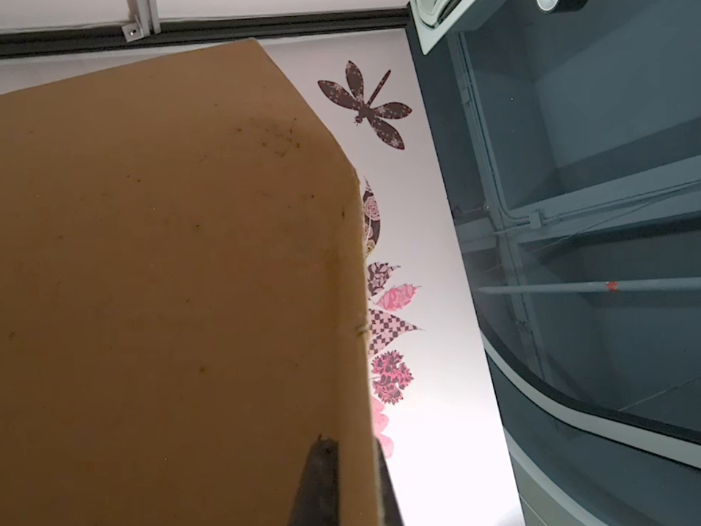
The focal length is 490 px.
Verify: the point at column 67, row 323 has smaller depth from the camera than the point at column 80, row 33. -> Yes.
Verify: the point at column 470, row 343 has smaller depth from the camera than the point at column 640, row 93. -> Yes.
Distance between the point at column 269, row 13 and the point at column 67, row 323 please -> ~871 millimeters.
